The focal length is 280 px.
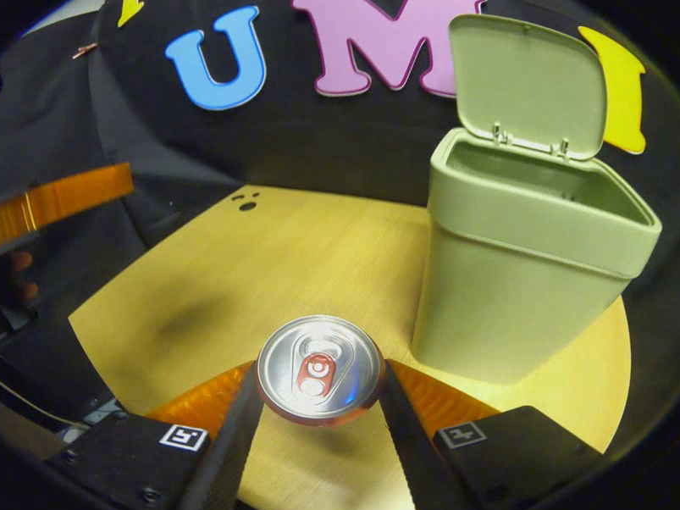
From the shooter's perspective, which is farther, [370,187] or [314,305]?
[370,187]

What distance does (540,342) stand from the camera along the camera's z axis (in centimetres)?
19.4

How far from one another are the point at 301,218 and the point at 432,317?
19.05 inches

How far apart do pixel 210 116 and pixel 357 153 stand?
1.403 feet

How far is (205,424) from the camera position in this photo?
0.236 ft

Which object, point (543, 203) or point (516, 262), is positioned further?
point (516, 262)

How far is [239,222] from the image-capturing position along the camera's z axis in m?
0.69

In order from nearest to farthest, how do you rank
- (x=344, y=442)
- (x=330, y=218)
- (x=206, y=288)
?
(x=344, y=442), (x=206, y=288), (x=330, y=218)

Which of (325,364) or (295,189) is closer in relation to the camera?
(325,364)

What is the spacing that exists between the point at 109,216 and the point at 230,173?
43.6cm

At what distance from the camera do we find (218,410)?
0.08 metres

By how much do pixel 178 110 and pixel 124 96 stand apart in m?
0.28

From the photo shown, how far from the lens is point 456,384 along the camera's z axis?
0.29 m

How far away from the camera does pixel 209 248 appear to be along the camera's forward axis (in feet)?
1.96

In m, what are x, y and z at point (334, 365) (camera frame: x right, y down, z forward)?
(-0.002, 0.057, 0.116)

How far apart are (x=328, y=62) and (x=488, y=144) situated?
346 millimetres

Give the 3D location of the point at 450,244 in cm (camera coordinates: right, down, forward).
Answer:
(8.1, -0.9, 18.7)

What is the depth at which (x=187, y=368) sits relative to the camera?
1.087 feet

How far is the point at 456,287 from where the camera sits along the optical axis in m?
0.21

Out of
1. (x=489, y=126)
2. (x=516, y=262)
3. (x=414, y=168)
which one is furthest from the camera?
(x=414, y=168)

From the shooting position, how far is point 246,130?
0.62 m

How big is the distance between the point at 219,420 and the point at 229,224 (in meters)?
0.68

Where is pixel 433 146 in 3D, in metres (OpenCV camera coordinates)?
(0.193, -0.246, 0.489)
